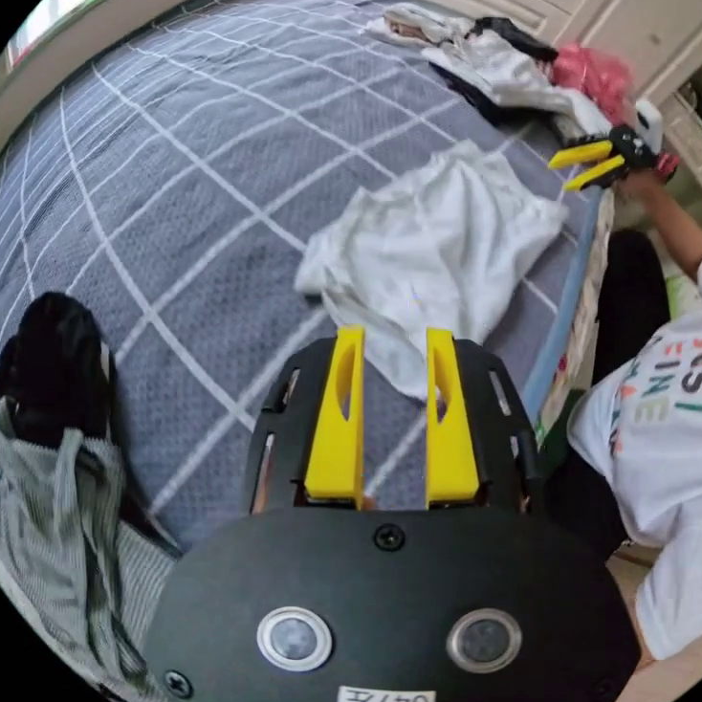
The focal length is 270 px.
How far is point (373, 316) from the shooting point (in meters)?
0.268

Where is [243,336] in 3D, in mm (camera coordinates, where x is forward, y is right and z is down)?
(256, -106, -13)

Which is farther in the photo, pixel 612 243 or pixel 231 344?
pixel 612 243

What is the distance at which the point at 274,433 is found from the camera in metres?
0.081

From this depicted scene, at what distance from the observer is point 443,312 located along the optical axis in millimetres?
276

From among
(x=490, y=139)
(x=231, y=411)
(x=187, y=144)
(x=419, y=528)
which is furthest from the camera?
(x=490, y=139)

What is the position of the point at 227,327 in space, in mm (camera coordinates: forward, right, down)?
(257, -125, -21)

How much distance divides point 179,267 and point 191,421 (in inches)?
6.49

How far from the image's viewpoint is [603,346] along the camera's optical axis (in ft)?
1.279

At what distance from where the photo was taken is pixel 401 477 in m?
0.241

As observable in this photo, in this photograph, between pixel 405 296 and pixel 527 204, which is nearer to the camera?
pixel 405 296

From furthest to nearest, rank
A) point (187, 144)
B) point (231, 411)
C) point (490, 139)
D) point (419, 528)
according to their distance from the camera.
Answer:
point (490, 139), point (187, 144), point (231, 411), point (419, 528)

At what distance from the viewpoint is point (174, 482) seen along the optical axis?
0.737ft

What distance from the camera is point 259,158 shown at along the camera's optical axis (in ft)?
0.993

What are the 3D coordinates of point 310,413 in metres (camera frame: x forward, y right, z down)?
(0.085, -0.013, 0.020)

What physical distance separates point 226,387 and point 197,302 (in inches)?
3.73

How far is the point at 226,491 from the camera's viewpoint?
0.226m

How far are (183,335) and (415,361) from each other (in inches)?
9.42

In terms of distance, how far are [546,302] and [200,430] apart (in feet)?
1.419

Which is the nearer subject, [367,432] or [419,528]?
[419,528]

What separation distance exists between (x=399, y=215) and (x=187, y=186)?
28.6 cm

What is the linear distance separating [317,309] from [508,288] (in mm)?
227

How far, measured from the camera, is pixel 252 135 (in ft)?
1.014
